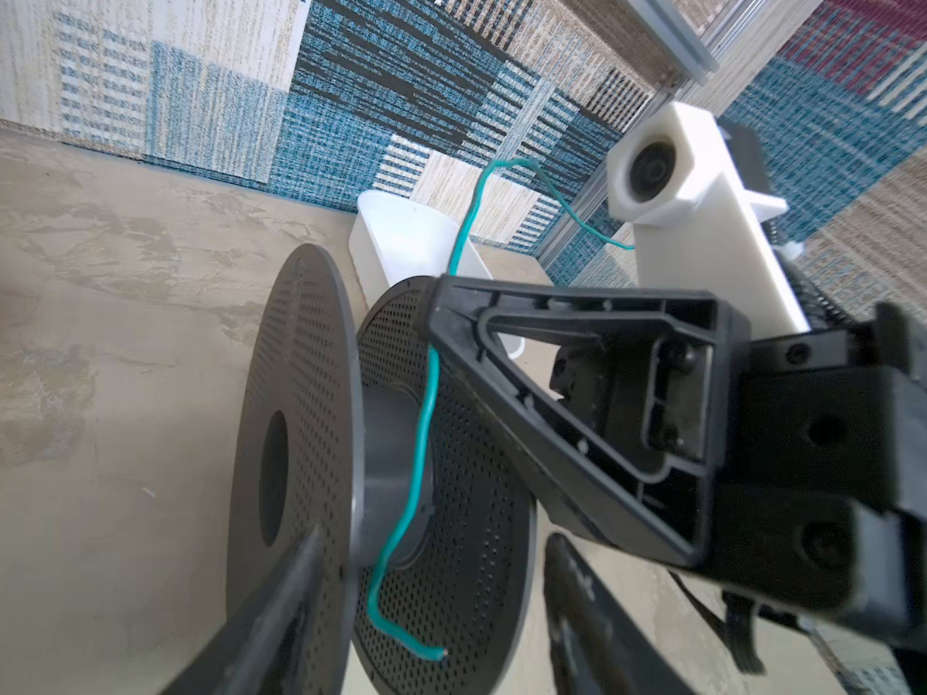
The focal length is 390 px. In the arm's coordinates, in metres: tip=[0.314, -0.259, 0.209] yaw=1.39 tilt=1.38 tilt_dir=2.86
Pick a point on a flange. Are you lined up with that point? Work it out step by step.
Flange: pixel (471, 540)
Going straight down, the gripper lands: below the image
Offset right in the image ~ 0.038 m
Offset up in the image ~ 0.027 m
Image right, in the arm's axes = (cos(yaw), sin(yaw)) = (cos(1.39), sin(1.39)) = (0.180, 0.984)
Image up, in the arm's axes = (-sin(yaw), cos(yaw)) = (-0.984, 0.180)
Move = offset right * image right + offset up * image up = 0.038 * (0.180, 0.984) + 0.027 * (-0.984, 0.180) = (-0.020, 0.042) m
Goal = tip + move = (0.314, -0.259) + (-0.020, 0.042) = (0.294, -0.217) m
Length of the move = sqrt((-0.020)**2 + 0.042**2) = 0.047 m
Lined up (within 0.02 m)? 0.047 >= 0.02, so no
